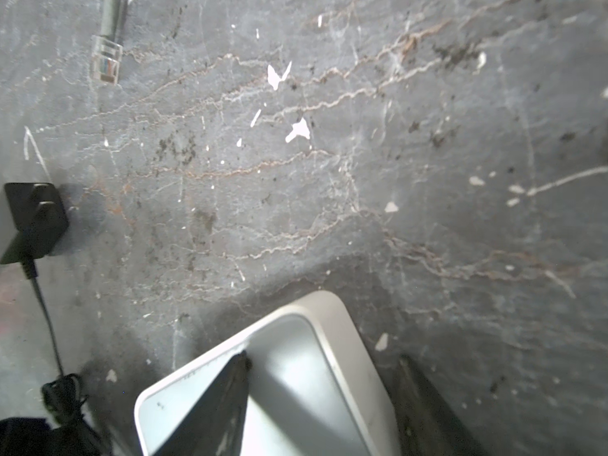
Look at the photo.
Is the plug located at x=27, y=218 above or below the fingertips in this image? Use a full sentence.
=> The plug located at x=27, y=218 appears above the fingertips in the image.
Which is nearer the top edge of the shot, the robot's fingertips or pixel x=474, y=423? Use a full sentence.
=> The robot's fingertips are closer to the top edge than pixel x=474, y=423.
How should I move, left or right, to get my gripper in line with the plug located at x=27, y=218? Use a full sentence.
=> From the hand's current position, the plug located at x=27, y=218 is to the left.
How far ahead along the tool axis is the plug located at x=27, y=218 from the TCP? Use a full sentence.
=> Depth-wise, along the approach, the plug located at x=27, y=218 lies in front of the fingers by 0.098 m.
